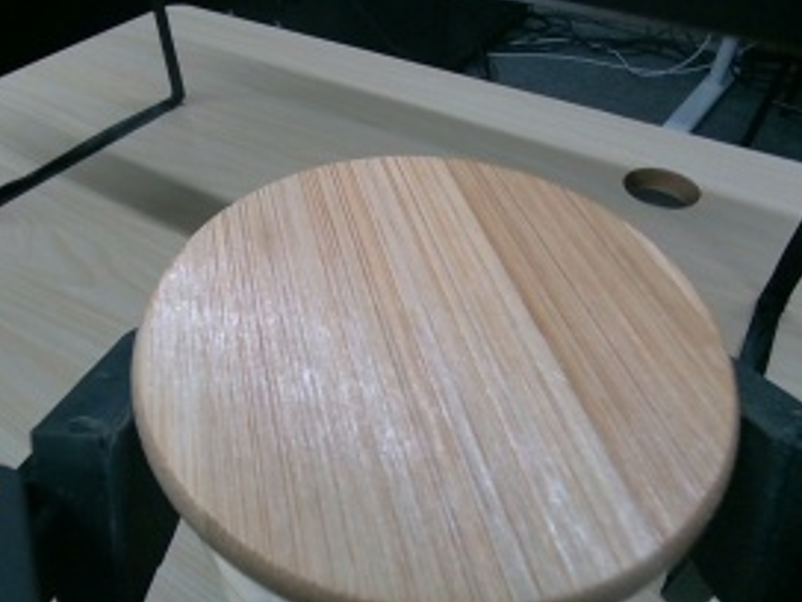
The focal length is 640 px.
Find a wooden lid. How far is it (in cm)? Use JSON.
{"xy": [434, 396], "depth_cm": 6.6}
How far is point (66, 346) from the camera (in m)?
0.342
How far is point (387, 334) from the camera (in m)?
0.072
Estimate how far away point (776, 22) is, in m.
0.112
